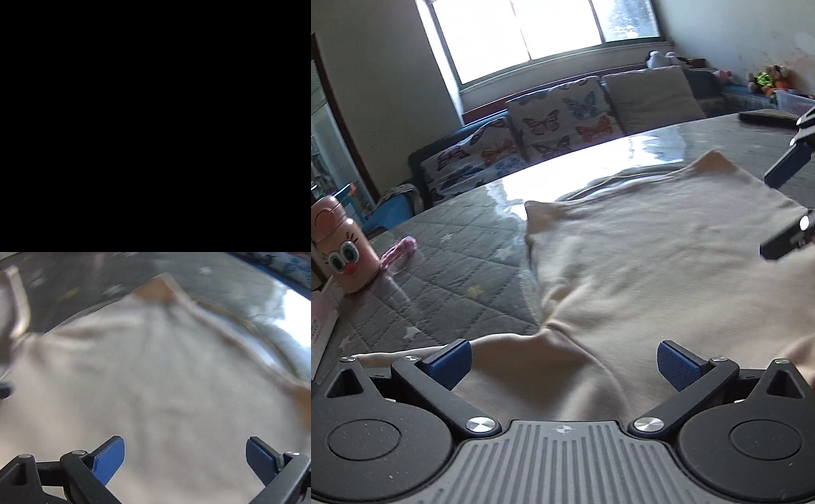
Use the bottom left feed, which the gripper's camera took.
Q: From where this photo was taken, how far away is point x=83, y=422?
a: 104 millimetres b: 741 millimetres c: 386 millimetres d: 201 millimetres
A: d
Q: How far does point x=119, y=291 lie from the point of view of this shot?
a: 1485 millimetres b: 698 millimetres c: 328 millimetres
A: c
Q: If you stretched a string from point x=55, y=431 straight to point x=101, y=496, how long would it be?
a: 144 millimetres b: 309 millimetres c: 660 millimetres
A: a
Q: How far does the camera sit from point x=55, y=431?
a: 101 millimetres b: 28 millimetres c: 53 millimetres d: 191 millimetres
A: d
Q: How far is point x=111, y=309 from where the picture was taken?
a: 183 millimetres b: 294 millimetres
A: b
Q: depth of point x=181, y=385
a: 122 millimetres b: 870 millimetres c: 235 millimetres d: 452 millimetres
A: c
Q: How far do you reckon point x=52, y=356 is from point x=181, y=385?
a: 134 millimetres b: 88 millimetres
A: a
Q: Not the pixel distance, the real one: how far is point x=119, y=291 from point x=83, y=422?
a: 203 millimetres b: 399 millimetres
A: a
